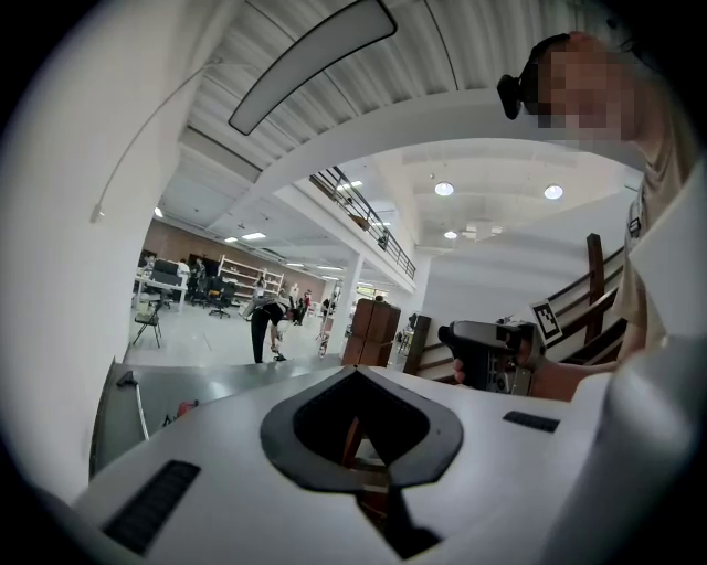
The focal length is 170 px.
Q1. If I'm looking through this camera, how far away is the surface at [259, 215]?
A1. About 3.340 m from the camera.

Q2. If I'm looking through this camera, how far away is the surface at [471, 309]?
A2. About 1.594 m from the camera.

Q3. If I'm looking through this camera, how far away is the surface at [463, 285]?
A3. About 1.709 m from the camera.

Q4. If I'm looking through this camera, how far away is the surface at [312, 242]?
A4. About 4.282 m from the camera.

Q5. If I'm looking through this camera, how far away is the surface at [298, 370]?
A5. About 2.400 m from the camera.

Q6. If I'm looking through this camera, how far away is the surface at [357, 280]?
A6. About 3.927 m from the camera.

